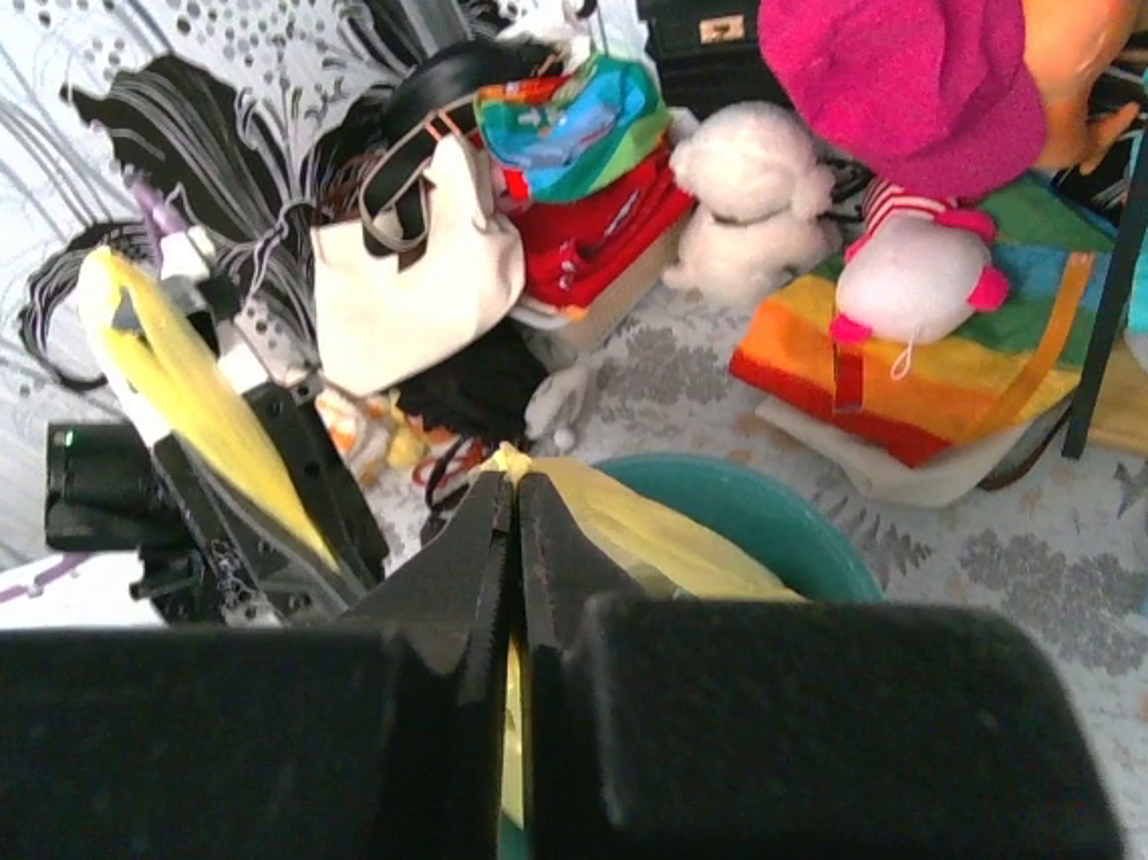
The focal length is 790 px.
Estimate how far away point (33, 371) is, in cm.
75.8
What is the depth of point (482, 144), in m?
0.844
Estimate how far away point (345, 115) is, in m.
0.945
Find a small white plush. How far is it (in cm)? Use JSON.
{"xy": [756, 234], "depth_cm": 76.3}
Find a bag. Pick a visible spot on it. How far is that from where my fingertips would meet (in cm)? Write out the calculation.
Where the fingertips would meet: pixel (510, 484), depth ~ 14.9 cm
Bag: pixel (393, 315), depth ~ 89.1 cm
Forward = object depth - fingertip depth = 89.1 - 14.9 = 74.2 cm
Right of the fingertips ~ -13.2 cm
Down from the fingertips ~ -10.1 cm
Total distance = sqrt(forward**2 + right**2 + down**2) = sqrt(74.2**2 + (-13.2)**2 + (-10.1)**2) = 76.0 cm
